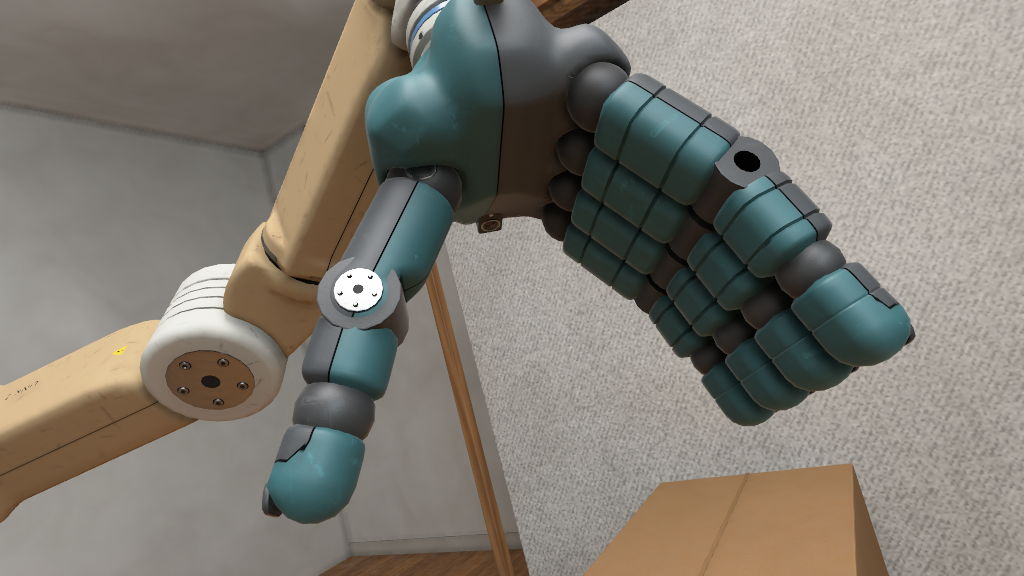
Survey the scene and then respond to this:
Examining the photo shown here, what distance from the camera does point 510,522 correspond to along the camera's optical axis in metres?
3.153

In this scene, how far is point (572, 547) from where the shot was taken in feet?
6.354

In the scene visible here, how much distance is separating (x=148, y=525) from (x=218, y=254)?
5.412ft

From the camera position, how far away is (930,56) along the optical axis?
4.496 ft

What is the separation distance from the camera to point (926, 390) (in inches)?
55.15

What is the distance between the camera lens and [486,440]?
3.217m

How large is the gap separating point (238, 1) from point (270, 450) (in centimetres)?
260.3

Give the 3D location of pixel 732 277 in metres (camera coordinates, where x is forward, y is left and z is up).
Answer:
(0.216, -0.086, 0.004)

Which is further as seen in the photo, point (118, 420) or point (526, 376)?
point (526, 376)

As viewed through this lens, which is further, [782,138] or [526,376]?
[526,376]

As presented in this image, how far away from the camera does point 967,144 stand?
1340 millimetres

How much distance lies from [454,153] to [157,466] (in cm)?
352.5

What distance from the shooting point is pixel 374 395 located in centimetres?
20.5

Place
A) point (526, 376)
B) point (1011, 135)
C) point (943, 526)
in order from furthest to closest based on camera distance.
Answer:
point (526, 376), point (943, 526), point (1011, 135)

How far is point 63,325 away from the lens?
283.9 centimetres

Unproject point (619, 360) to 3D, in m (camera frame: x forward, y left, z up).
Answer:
(1.820, -0.354, -0.239)

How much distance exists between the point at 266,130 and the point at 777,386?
13.850 feet

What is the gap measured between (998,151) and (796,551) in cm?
107.1

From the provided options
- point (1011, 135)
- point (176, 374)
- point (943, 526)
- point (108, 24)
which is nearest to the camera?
point (176, 374)

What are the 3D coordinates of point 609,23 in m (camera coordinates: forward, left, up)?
(1.793, -0.316, 0.858)

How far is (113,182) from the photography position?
10.610 ft

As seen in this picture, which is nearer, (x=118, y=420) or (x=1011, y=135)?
(x=118, y=420)

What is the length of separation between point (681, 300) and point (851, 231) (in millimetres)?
1479
